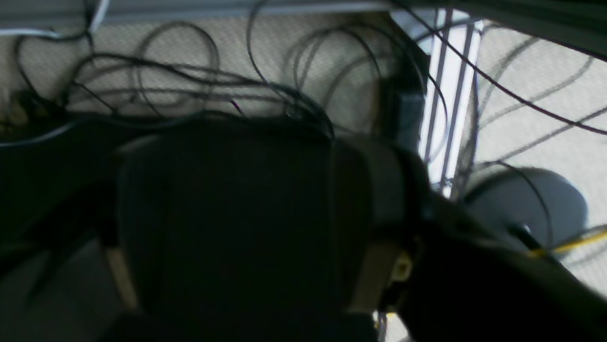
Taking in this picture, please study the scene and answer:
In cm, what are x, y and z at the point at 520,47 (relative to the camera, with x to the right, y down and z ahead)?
(31.6, -18.0, 64.6)

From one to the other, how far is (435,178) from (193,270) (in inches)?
18.94

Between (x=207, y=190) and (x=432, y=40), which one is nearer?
(x=207, y=190)

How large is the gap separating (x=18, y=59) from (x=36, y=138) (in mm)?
181

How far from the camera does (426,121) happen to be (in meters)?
0.64

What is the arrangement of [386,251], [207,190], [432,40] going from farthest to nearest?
[432,40]
[207,190]
[386,251]

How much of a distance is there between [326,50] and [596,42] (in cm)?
37.8

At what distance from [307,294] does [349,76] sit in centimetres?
42.5

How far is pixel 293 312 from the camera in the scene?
0.915 ft

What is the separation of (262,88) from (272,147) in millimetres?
137

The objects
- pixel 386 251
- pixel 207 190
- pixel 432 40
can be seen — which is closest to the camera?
pixel 386 251

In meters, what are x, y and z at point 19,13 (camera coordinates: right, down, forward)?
(-0.406, -0.226, 0.553)

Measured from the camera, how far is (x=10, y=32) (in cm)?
57.9

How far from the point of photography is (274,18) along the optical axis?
0.60 m

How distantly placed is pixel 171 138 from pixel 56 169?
163 mm

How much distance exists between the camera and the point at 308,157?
53.0cm

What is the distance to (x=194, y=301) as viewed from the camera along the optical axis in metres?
0.28

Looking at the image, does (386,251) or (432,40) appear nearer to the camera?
(386,251)

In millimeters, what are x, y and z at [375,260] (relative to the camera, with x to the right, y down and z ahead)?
(15, 19, 90)

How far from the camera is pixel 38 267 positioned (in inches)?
2.62

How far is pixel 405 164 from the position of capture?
0.09 metres

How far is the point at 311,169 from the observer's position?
500mm
